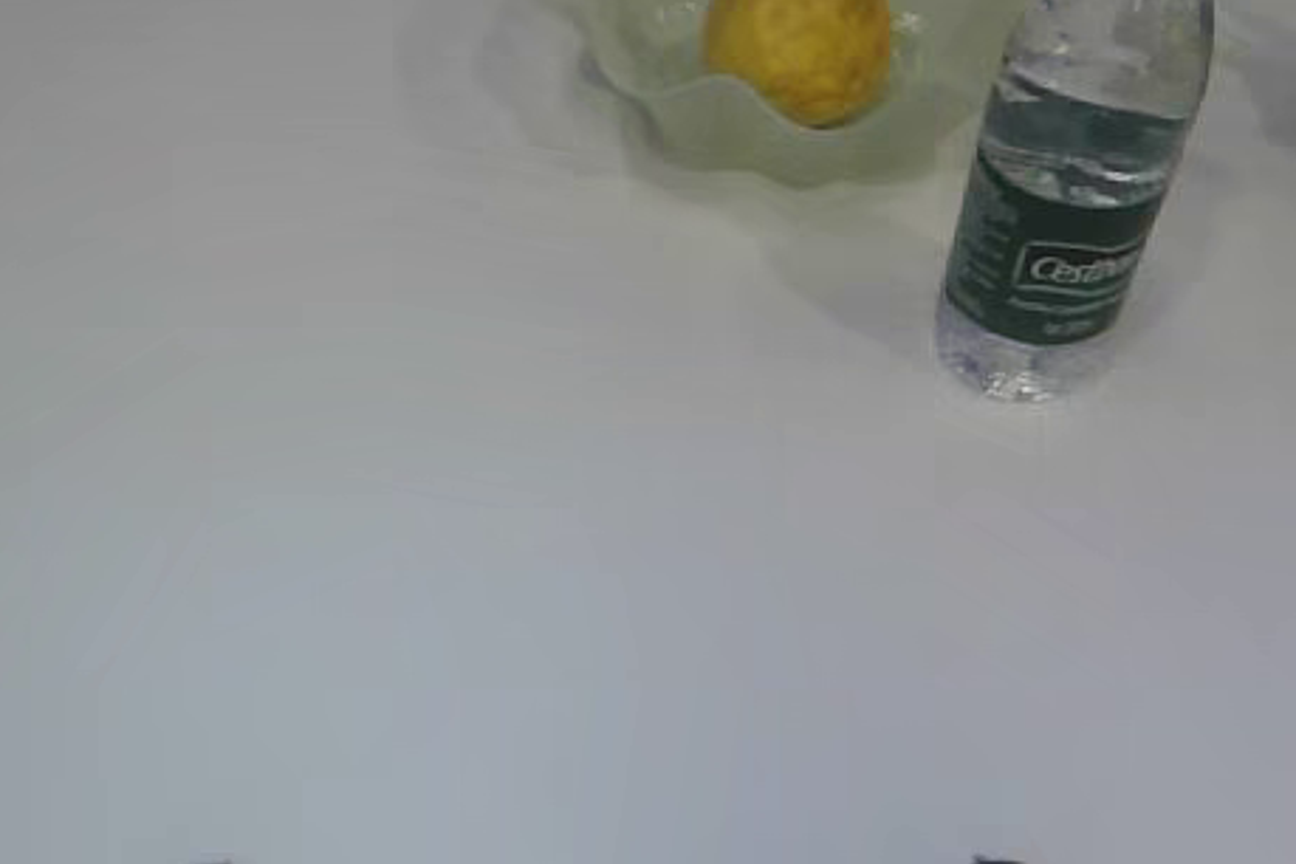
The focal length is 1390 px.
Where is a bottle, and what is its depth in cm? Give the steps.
Position in the image: (1111, 57)
Opposite edges: (981, 142), (1161, 202)
Apparent span = √((1161 - 981)² + (202 - 142)²) = 190 px
True span ≈ 5.1 cm
Distance from the camera = focal length × true span / apparent span = 1390 × 5.1 / 190 = 37.3 cm
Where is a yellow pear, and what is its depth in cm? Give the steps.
Position in the image: (803, 35)
Opposite edges: (704, 46), (890, 46)
Apparent span = 890 - 704 = 186 px
True span ≈ 6.6 cm
Distance from the camera = focal length × true span / apparent span = 1390 × 6.6 / 186 = 49.3 cm
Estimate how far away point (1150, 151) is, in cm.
37.0
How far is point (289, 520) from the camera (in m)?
0.400
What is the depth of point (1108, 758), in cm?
36.1
